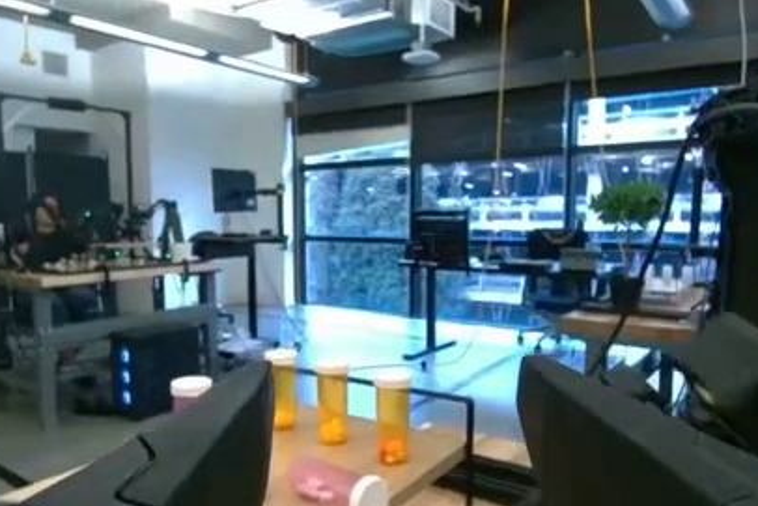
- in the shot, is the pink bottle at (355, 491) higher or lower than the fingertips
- In the shot, the pink bottle at (355, 491) appears lower than the fingertips.
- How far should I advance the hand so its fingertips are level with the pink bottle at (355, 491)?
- 0.177 m along the approach axis.
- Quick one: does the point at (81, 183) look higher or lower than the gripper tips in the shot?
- In the shot, the point at (81, 183) appears higher than the gripper tips.
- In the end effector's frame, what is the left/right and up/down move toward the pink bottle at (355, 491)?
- You'd move 0.001 m left and 0.168 m down.
